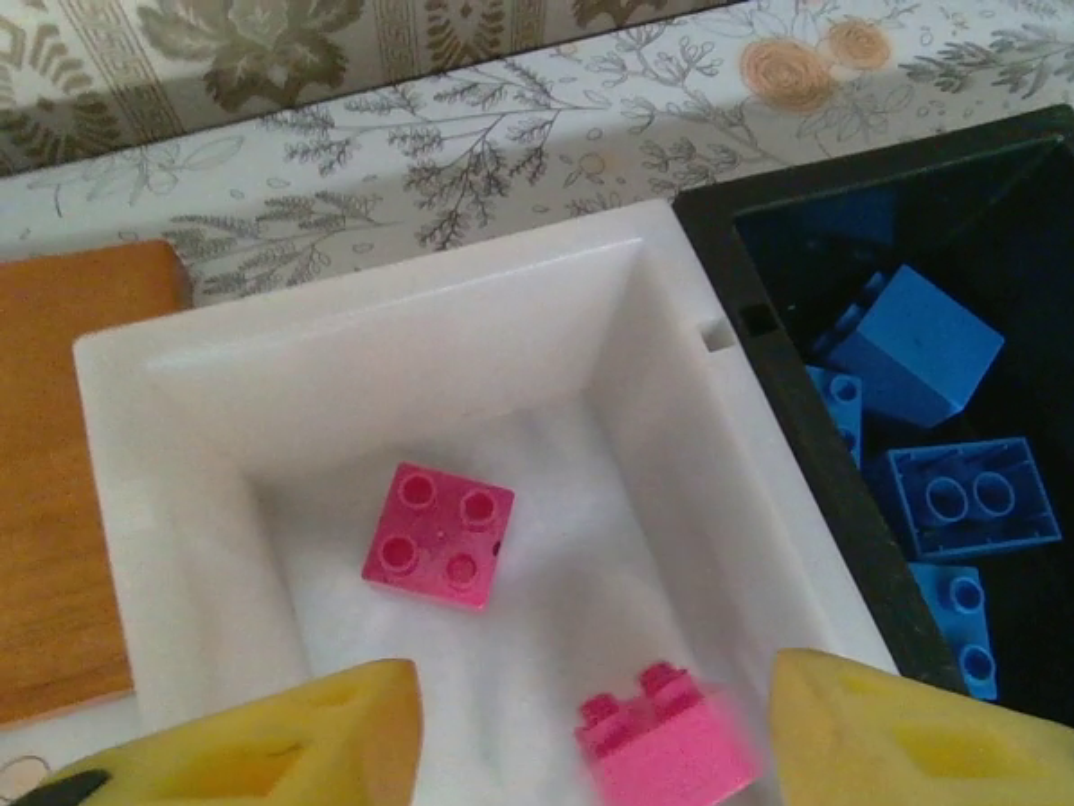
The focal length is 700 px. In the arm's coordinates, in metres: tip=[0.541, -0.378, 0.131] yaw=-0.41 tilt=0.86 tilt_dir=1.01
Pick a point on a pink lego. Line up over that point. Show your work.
Pink lego: pixel (441, 526)
Spot straight below the gripper: (528, 709)
Offset right in the picture ≈ -0.024 m
Offset up in the picture ≈ 0.043 m
Picture right, in the arm's axes = (cos(yaw), sin(yaw)) = (cos(-0.41), sin(-0.41)) = (0.917, -0.399)
Picture up, in the arm's axes = (-sin(yaw), cos(yaw)) = (0.399, 0.917)
Move = offset right × picture right + offset up × picture up = -0.024 × (0.917, -0.399) + 0.043 × (0.399, 0.917) = (-0.005, 0.049) m
New position = tip + move = (0.541, -0.378) + (-0.005, 0.049) = (0.536, -0.329) m
Length of the move = √((-0.005)² + 0.049²) = 0.049 m
Lined up before the move (within 0.02 m)? 0.049 ≥ 0.02, so no
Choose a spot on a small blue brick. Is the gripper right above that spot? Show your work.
Small blue brick: pixel (921, 351)
Spot straight below the gripper: (528, 709)
Offset right in the picture ≈ 0.111 m
Offset up in the picture ≈ 0.095 m
Picture right, in the arm's axes = (cos(yaw), sin(yaw)) = (cos(-0.41), sin(-0.41)) = (0.917, -0.399)
Picture up, in the arm's axes = (-sin(yaw), cos(yaw)) = (0.399, 0.917)
Move = offset right × picture right + offset up × picture up = 0.111 × (0.917, -0.399) + 0.095 × (0.399, 0.917) = (0.140, 0.043) m
New position = tip + move = (0.541, -0.378) + (0.140, 0.043) = (0.681, -0.335) m
Length of the move = √(0.140² + 0.043²) = 0.146 m
Lined up (within 0.02 m)? 0.146 ≥ 0.02, so no
